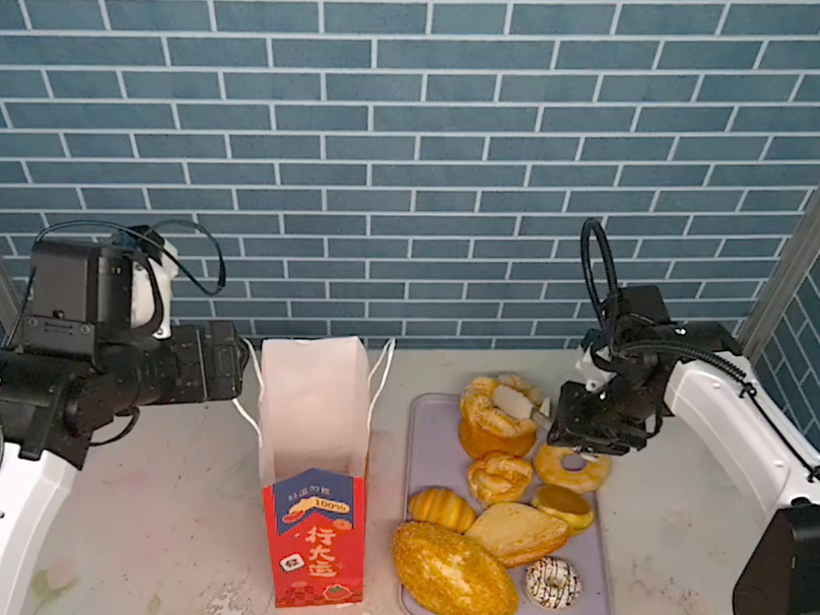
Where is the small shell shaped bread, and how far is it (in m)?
(494, 476), 1.034 m
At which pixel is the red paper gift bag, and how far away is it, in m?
(315, 387), 0.930 m
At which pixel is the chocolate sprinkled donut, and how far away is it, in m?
(550, 583), 0.950 m
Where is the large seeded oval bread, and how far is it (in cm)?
(441, 568), 90.7 cm
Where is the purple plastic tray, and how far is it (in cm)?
(435, 454), 111.2 cm
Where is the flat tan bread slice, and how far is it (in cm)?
(517, 534), 97.2 cm
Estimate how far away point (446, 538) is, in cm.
93.4
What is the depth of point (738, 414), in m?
0.61
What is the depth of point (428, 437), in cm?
113.6
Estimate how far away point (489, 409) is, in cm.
106.7
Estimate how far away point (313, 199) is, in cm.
106.2
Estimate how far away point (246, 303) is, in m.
1.22
